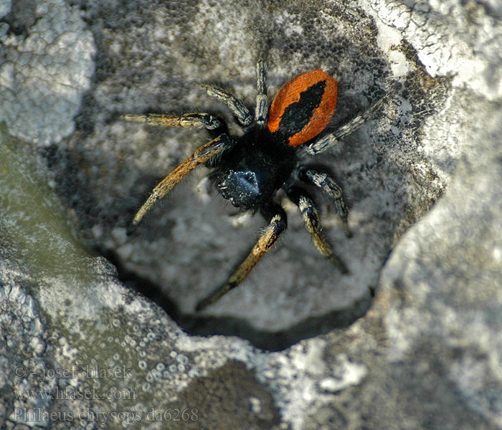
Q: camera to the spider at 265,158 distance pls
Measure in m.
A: about 0.027 m
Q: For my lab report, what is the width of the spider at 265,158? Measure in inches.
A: about 0.4 in
